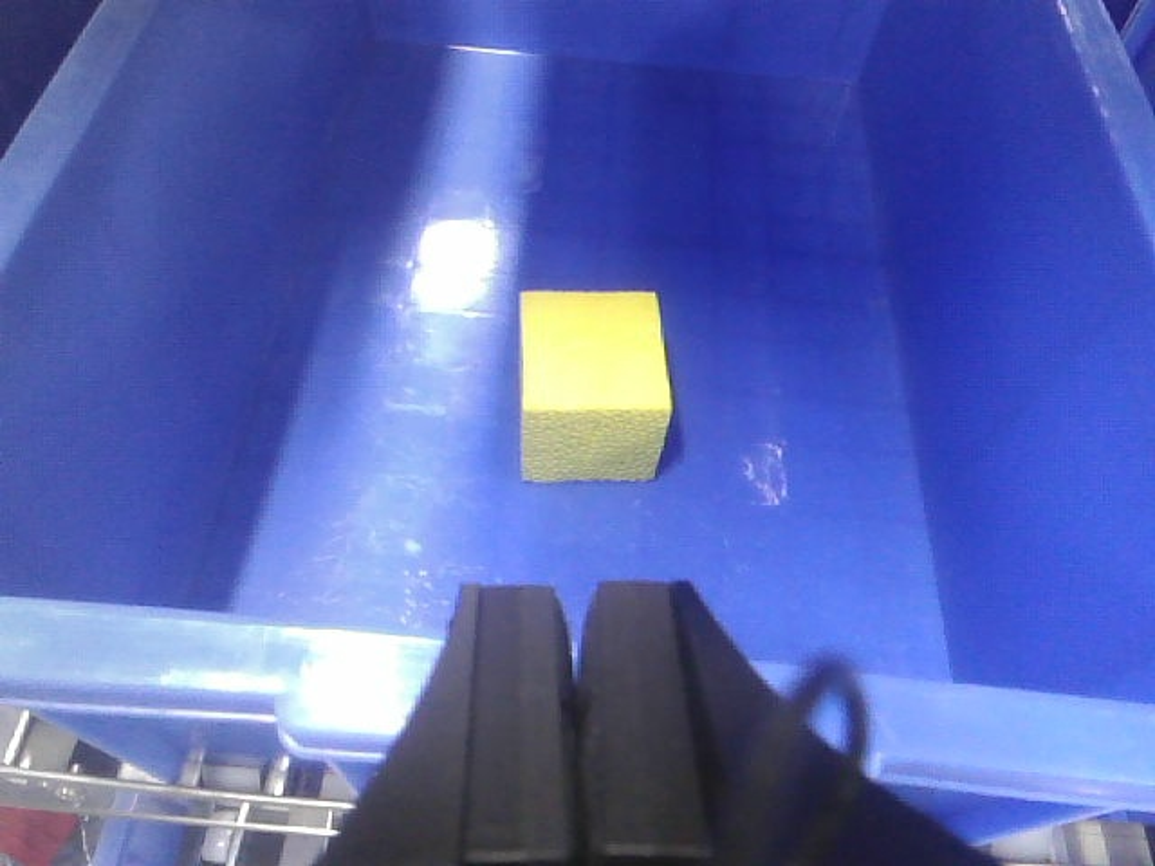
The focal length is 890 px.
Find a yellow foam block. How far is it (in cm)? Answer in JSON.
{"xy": [592, 386], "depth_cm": 34.1}
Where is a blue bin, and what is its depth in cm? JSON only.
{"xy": [163, 273], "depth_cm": 31.1}
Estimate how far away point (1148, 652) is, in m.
0.245
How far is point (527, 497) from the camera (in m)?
0.374
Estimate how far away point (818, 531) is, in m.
0.377
